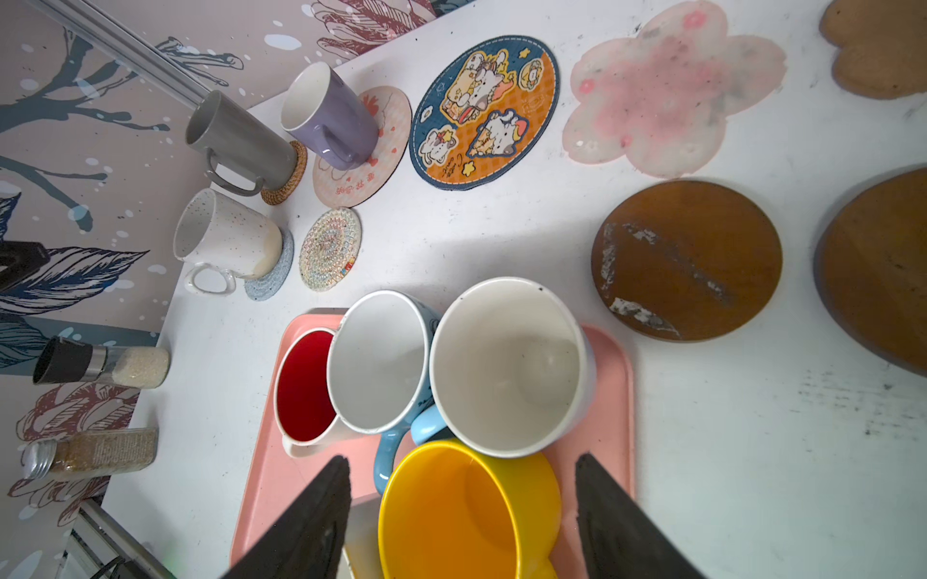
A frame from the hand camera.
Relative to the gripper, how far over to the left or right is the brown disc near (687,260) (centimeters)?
right: 15.2
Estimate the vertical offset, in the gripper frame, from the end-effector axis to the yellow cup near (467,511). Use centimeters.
down: 15.8
